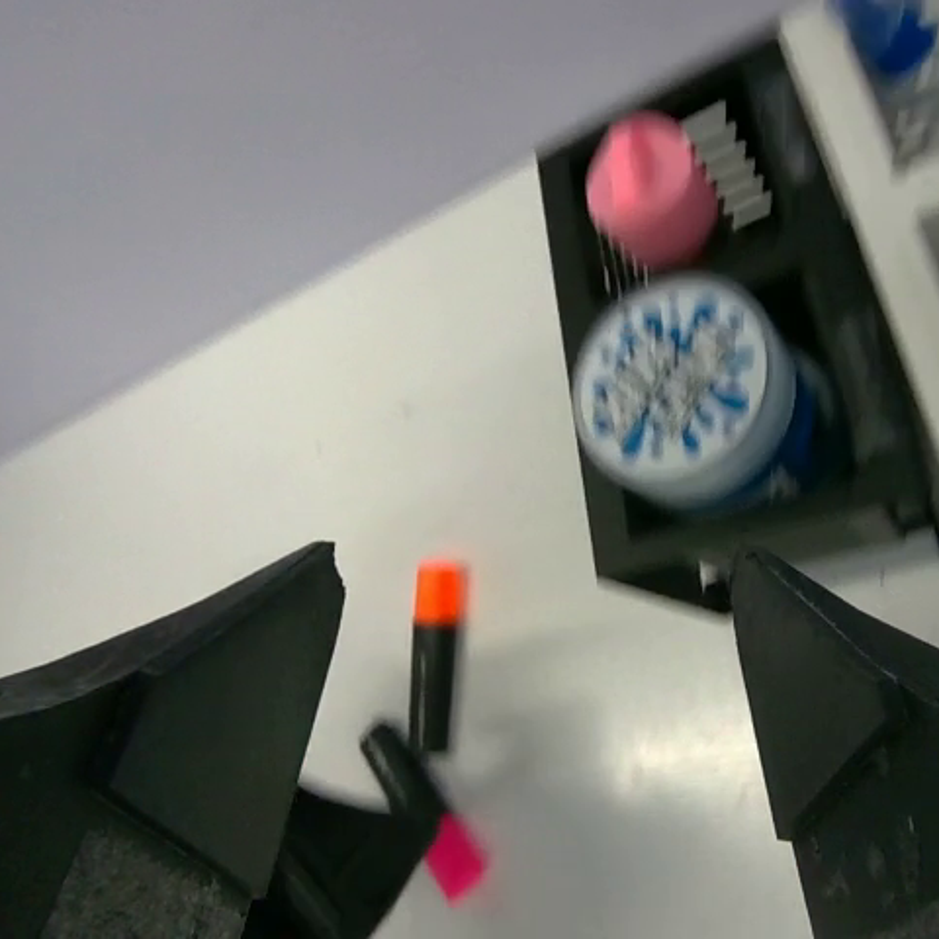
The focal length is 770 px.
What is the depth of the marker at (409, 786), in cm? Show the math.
True span ≈ 10.4 cm
Edges: (372, 726), (472, 887)
Span in the image = √((472 − 372)² + (887 − 726)²) = 190 px
Depth = focal length × true span ÷ span in the image = 770 × 10.4 ÷ 190 = 42.1 cm
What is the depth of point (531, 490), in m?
0.439
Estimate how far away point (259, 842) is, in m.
0.110
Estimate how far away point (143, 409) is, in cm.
67.9
